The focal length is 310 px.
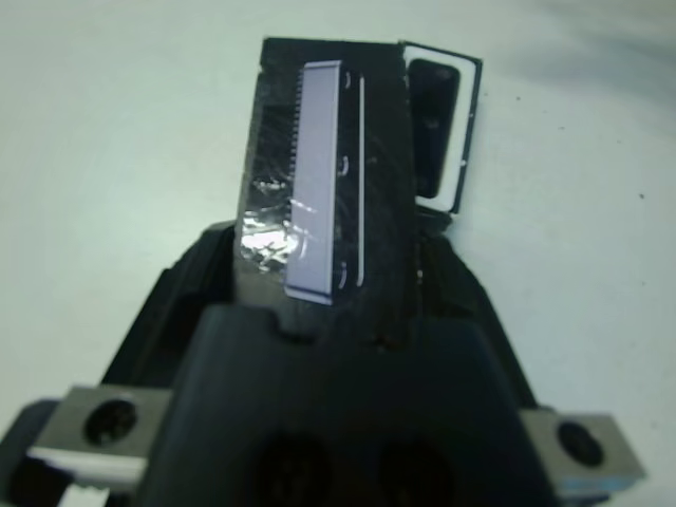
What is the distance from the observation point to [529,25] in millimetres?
245

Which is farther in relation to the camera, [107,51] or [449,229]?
[107,51]

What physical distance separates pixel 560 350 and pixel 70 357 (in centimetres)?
22.5

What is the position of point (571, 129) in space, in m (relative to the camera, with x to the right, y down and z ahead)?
(0.166, -0.084, 0.204)

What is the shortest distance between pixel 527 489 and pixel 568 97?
0.270 metres

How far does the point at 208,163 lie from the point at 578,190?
0.219m

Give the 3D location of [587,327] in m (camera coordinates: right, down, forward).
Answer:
(0.133, 0.036, 0.155)

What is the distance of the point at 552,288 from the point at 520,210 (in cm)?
4.6

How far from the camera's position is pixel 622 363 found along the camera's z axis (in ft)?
0.489

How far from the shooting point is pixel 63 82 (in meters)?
0.194

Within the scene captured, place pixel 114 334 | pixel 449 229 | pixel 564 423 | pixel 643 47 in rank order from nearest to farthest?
1. pixel 564 423
2. pixel 114 334
3. pixel 449 229
4. pixel 643 47

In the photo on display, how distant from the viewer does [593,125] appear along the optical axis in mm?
207

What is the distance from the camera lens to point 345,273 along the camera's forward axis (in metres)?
0.086

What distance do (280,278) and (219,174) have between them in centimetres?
11.2

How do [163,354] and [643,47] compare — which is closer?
[163,354]

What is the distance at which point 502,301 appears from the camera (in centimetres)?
15.6

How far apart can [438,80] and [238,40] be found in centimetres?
14.1

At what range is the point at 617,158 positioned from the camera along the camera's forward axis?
0.648 feet

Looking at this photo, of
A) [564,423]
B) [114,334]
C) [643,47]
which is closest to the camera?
[564,423]

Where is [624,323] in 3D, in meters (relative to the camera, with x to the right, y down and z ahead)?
(0.156, 0.035, 0.157)

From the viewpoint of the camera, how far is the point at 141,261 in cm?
15.3

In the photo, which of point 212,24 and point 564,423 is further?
point 212,24

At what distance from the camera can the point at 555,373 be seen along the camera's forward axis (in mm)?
145
